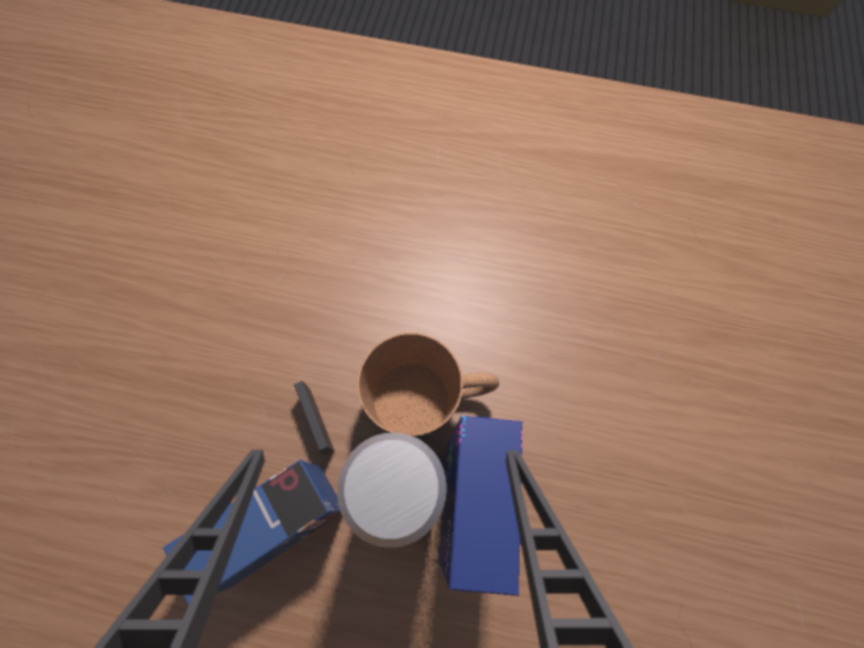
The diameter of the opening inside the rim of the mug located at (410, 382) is 7 cm.
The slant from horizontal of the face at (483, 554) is 0°.
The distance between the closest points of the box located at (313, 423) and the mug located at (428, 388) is 3 cm.
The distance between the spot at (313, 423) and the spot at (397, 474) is 13 cm.
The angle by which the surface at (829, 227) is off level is 0°.
